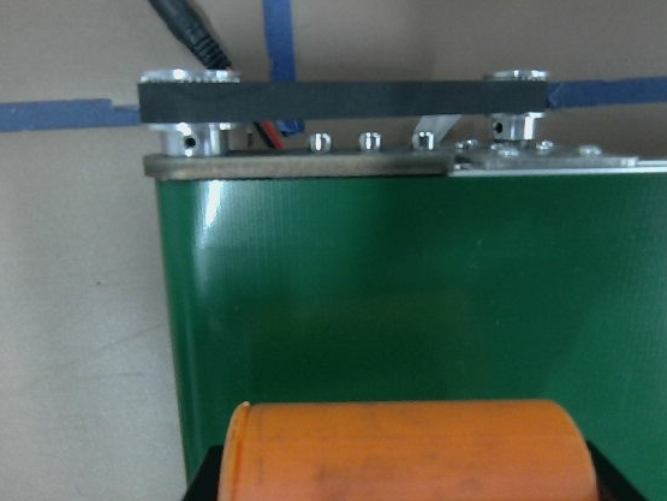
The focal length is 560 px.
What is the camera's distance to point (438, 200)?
15.1cm

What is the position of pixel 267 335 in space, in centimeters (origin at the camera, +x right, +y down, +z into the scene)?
(-1.9, 2.4, 15.7)

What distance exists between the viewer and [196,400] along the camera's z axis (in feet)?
0.529

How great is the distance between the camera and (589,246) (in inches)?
6.26

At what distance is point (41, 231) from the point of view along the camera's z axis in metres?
0.216

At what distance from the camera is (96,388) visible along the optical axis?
9.28 inches

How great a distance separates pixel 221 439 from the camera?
16.5 cm

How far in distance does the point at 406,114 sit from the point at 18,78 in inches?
5.53

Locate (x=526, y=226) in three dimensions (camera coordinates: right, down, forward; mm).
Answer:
(55, -7, 156)

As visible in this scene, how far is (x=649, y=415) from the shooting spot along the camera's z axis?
177 mm

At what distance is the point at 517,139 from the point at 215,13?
0.374ft

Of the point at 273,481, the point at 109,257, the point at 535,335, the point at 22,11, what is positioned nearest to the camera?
the point at 273,481

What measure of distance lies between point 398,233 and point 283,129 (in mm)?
79

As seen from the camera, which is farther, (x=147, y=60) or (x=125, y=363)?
(x=125, y=363)

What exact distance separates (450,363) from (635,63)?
147 mm

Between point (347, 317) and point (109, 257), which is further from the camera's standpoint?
point (109, 257)

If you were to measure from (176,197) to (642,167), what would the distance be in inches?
5.05

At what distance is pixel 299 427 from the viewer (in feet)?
0.428

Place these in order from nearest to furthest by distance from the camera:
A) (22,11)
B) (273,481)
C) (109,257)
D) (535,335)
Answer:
(273,481) < (535,335) < (22,11) < (109,257)

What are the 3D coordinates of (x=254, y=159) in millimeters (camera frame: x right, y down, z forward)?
(-20, -23, 144)

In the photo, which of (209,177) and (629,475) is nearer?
(209,177)

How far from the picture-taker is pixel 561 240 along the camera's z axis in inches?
6.21

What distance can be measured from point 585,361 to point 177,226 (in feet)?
0.418
